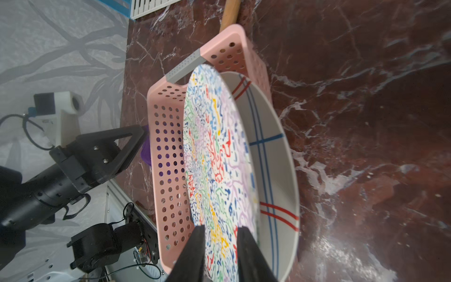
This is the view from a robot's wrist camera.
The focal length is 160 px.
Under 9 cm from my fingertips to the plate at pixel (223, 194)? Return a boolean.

true

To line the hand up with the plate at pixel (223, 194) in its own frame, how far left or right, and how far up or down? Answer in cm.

0.3 cm left, then 2.9 cm down

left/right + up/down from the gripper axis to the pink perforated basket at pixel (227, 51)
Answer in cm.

0.3 cm right, then 9.4 cm up

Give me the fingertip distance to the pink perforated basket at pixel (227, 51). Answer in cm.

18.7 cm

